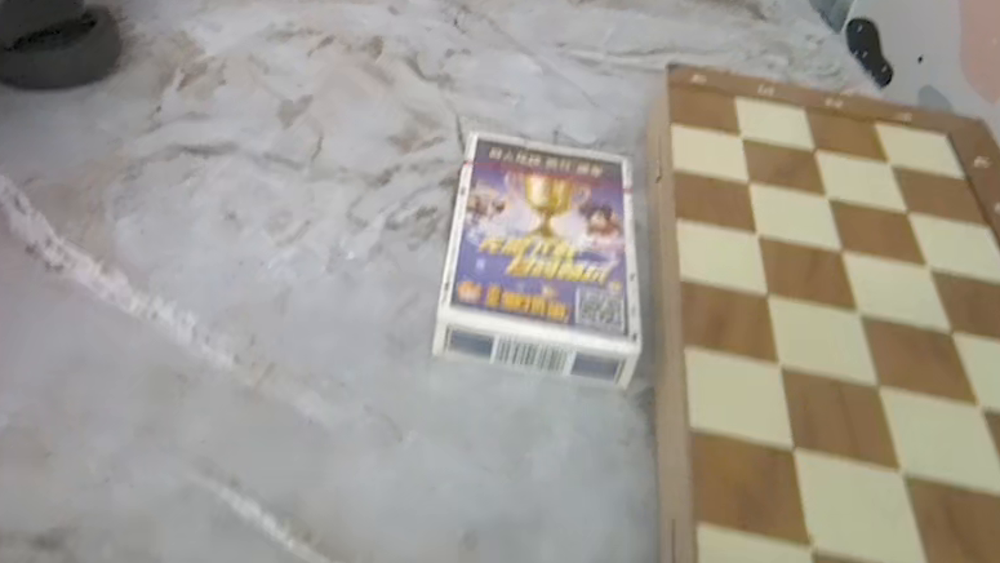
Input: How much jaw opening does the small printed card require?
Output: ~57 millimeters.
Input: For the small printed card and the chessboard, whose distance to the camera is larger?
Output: The small printed card.
